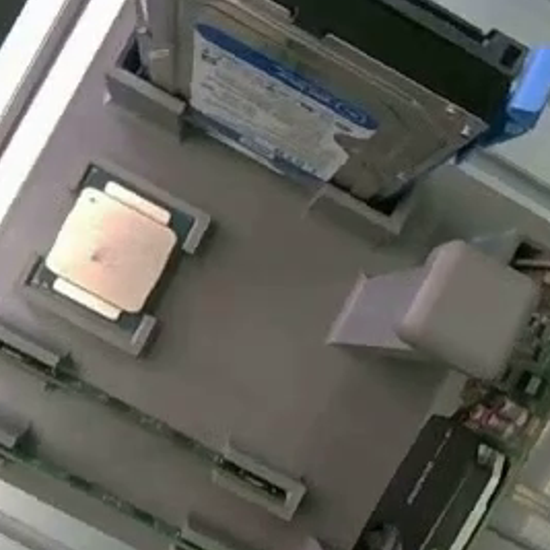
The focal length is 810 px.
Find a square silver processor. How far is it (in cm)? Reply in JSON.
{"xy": [114, 248], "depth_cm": 32.3}
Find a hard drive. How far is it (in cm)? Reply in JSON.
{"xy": [305, 58], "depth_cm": 20.9}
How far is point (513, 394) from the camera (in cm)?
29.3
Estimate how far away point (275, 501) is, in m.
0.323
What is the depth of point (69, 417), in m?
0.338
